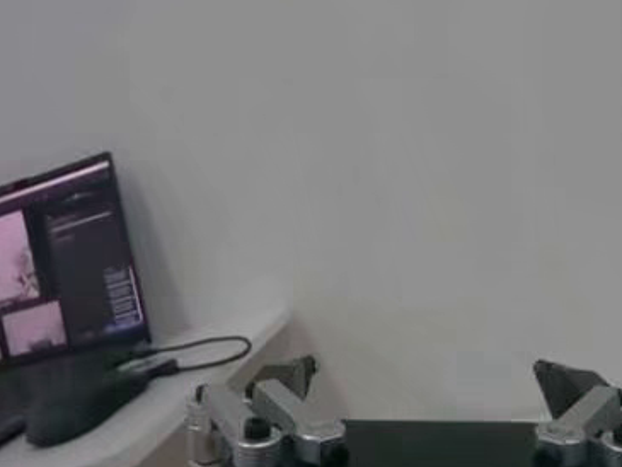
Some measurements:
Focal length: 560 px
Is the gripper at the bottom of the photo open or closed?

It is open

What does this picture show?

A robot gripper is in front of a plain pale wall, with a lit screen and a looped dark cable on a white surface to the left.

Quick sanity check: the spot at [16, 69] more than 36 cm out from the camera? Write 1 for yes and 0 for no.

1

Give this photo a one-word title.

Workspace

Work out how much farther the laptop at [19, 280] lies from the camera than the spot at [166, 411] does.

Approx. 33.1 cm.

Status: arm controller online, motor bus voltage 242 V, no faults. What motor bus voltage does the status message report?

The reported motor bus voltage is 242 V.

